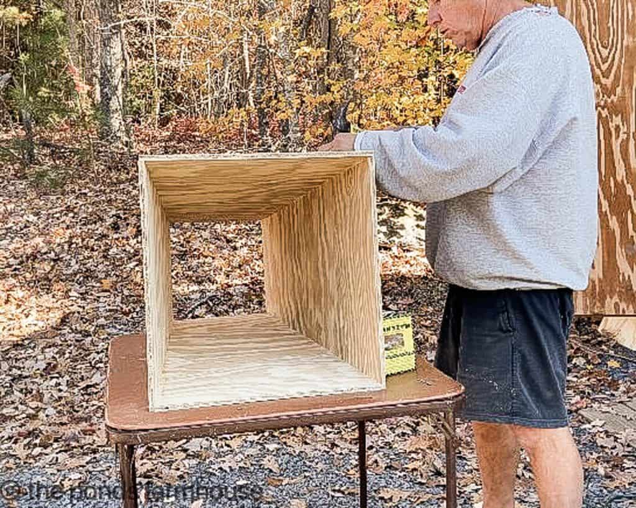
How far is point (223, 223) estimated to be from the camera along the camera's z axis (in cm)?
749

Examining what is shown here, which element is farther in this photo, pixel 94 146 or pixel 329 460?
pixel 94 146

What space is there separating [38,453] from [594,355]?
3073mm

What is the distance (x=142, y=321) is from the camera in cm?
567

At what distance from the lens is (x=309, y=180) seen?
1.94 metres

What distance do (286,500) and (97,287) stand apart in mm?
3540

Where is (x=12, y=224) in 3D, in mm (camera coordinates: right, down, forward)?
(-2764, -267, 7402)

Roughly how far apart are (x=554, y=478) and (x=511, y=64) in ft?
3.01

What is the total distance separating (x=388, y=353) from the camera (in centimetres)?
178

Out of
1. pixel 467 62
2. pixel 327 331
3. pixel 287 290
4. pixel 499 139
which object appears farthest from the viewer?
pixel 467 62

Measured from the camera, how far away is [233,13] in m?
9.38

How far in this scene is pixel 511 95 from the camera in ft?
5.29

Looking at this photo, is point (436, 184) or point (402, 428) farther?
point (402, 428)

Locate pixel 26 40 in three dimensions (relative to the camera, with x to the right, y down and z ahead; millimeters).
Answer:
(-3287, -2405, 9234)

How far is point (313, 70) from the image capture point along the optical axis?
7.73 metres

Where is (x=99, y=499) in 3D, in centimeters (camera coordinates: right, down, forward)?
(-87, 97, 324)

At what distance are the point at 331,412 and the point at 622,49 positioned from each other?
6.47 ft

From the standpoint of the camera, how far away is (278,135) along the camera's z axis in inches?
364

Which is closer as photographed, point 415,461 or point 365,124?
point 415,461

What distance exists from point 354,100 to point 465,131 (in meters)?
5.16

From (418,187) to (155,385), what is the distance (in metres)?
0.64

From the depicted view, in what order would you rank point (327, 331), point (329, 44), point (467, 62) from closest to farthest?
point (327, 331) < point (467, 62) < point (329, 44)

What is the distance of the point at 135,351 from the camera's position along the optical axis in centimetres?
212
